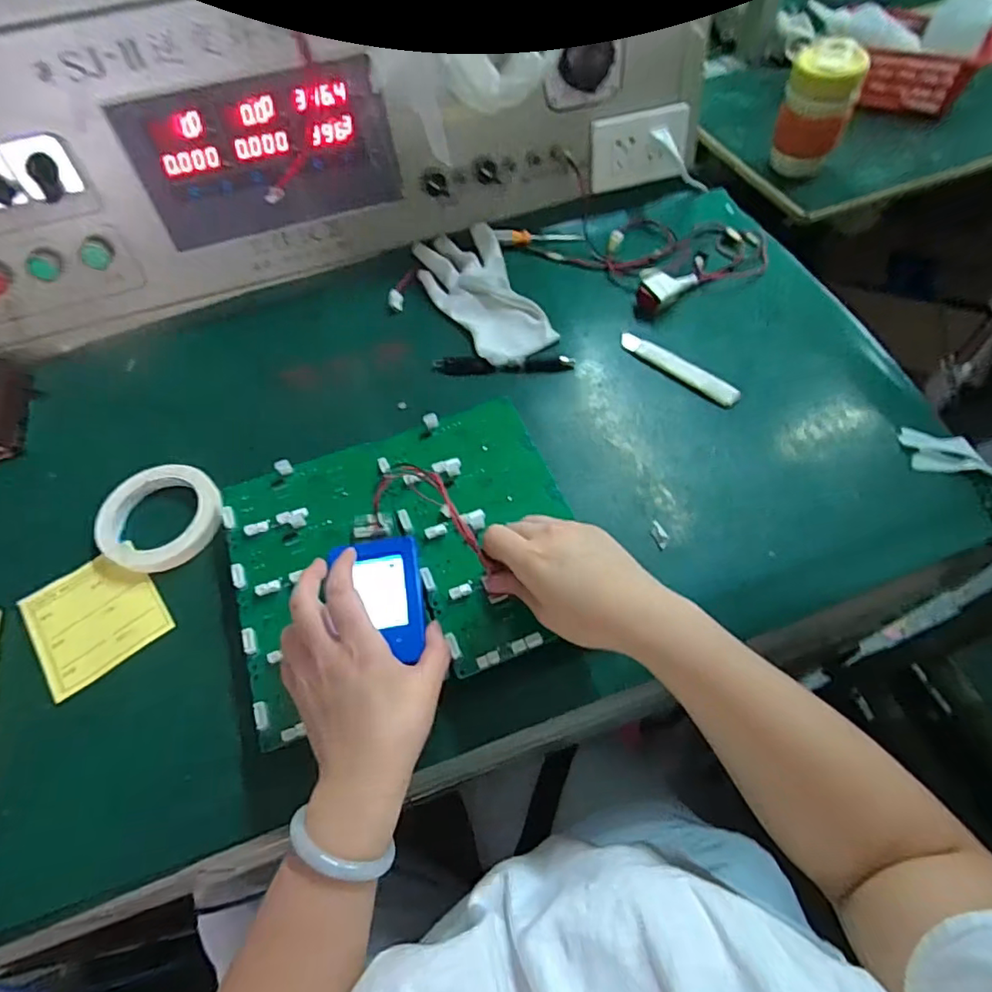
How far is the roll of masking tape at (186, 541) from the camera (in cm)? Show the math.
Opposite edges: (94, 519), (221, 519)
Real span ≈ 11.5 cm
Apparent span = 221 − 94 = 127 px
Focal length ≈ 570 px
Distance = focal length × real span ÷ apparent span = 570 × 11.5 ÷ 127 = 51.6 cm
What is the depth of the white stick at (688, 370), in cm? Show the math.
Opposite edges: (621, 336), (737, 402)
Real span ≈ 13.9 cm
Apparent span = √((737 − 621)² + (402 − 336)²) = 133 px
Distance = focal length × real span ÷ apparent span = 570 × 13.9 ÷ 133 = 59.6 cm
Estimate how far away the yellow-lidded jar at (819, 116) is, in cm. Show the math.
Opposite edges: (840, 37), (792, 178)
Real span ≈ 19.8 cm
Apparent span = √((840 − 792)² + (178 − 37)²) = 149 px
Distance = focal length × real span ÷ apparent span = 570 × 19.8 ÷ 149 = 75.7 cm
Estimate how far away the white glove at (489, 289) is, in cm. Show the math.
Opposite edges: (442, 236), (521, 363)
Real span ≈ 17.0 cm
Apparent span = √((521 − 442)² + (363 − 236)²) = 150 px
Distance = focal length × real span ÷ apparent span = 570 × 17.0 ÷ 150 = 64.6 cm
